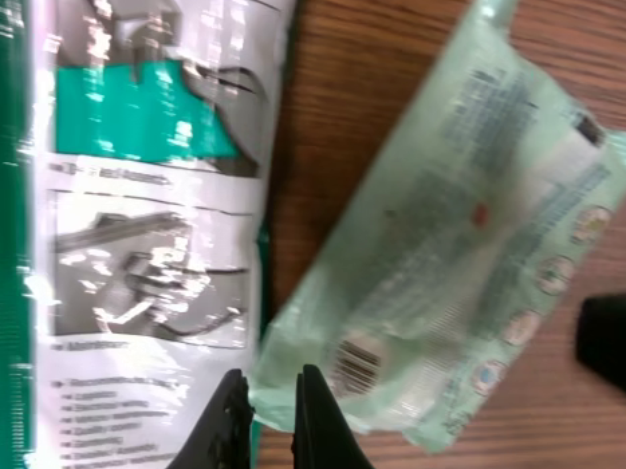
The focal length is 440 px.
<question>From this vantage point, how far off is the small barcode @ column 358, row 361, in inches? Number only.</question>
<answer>4.7</answer>
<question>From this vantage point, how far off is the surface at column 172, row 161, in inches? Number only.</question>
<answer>4.0</answer>
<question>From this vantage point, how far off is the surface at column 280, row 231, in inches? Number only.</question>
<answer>5.1</answer>
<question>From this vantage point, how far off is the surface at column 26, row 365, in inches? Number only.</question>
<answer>4.1</answer>
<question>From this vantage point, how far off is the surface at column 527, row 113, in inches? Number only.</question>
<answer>4.8</answer>
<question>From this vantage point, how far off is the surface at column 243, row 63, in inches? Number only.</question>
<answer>4.0</answer>
